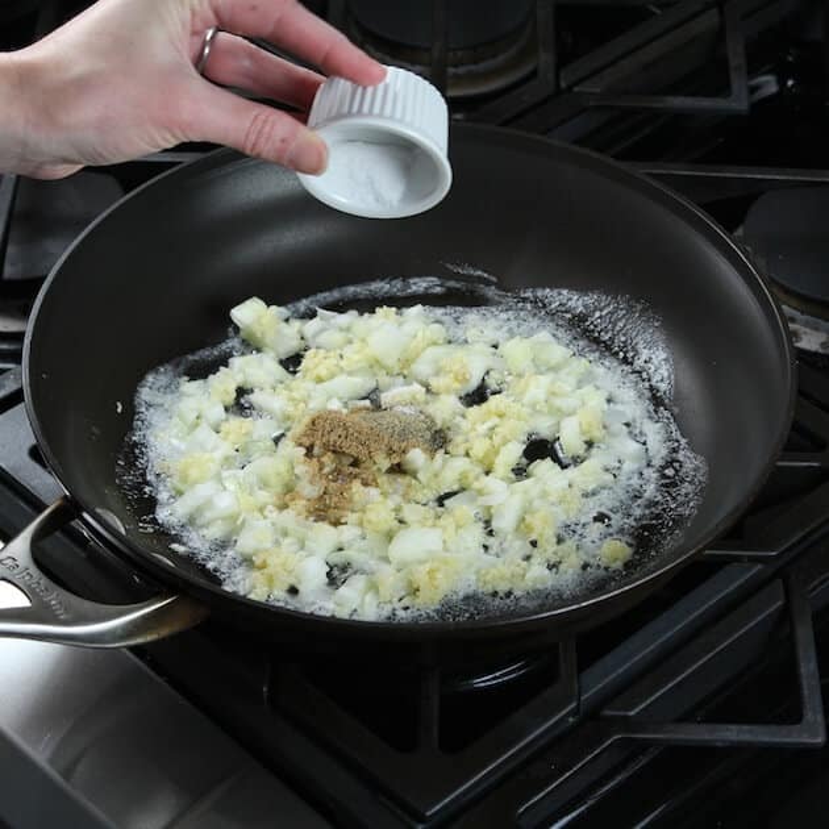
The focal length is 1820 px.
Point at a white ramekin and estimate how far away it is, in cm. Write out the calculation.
Pixel: (382, 132)
Endpoints: (370, 87), (398, 217)
Span in the image = sqrt((398 - 370)^2 + (217 - 87)^2) = 133 px
Real span: about 5.5 cm
Distance = focal length * real span / span in the image = 1820 * 5.5 / 133 = 75.3 cm
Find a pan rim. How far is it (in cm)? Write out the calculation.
Pixel: (428, 624)
Endpoints: (59, 477), (796, 376)
Span in the image = sqrt((796 - 59)^2 + (477 - 376)^2) = 744 px
Real span: about 26.7 cm
Distance = focal length * real span / span in the image = 1820 * 26.7 / 744 = 65.3 cm
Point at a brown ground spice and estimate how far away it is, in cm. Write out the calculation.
Pixel: (358, 452)
Endpoints: (307, 502), (425, 413)
Span in the image = sqrt((425 - 307)^2 + (502 - 413)^2) = 148 px
Real span: about 6.3 cm
Distance = focal length * real span / span in the image = 1820 * 6.3 / 148 = 77.5 cm
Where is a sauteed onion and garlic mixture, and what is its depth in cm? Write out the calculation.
Pixel: (408, 459)
Endpoints: (144, 455), (700, 463)
Span in the image = sqrt((700 - 144)^2 + (463 - 455)^2) = 556 px
Real span: about 23.9 cm
Distance = focal length * real span / span in the image = 1820 * 23.9 / 556 = 78.2 cm
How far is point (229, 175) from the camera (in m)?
0.86
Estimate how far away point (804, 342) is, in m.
0.85
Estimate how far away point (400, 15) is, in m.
0.98
